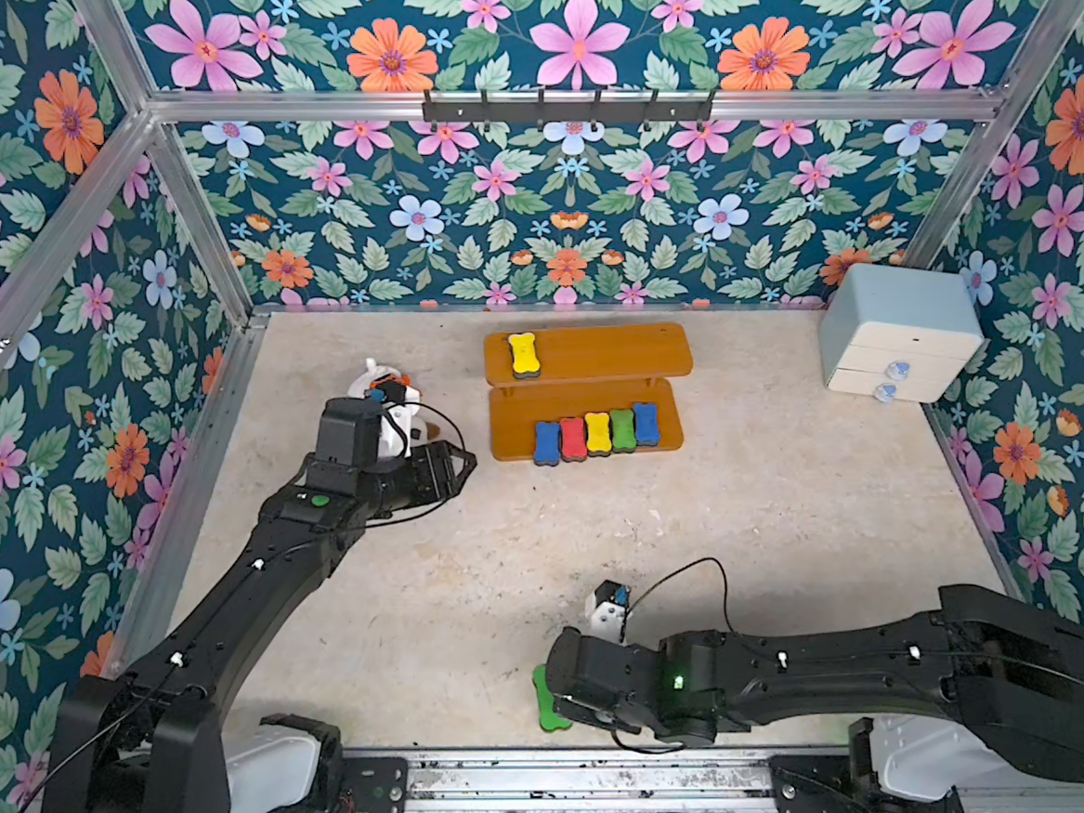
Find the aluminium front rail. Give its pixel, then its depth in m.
(471, 812), 0.747 m
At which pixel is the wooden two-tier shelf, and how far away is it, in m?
(611, 392), 1.091 m
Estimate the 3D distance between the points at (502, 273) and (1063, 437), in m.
0.850
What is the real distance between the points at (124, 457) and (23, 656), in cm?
27.2
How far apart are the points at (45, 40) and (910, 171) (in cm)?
118.4
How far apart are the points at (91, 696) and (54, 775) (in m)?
0.048
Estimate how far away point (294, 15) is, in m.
0.873
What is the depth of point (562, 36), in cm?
89.8
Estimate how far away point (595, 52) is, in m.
0.909
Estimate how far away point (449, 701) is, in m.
0.820
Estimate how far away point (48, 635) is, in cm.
80.3
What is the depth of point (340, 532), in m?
0.613
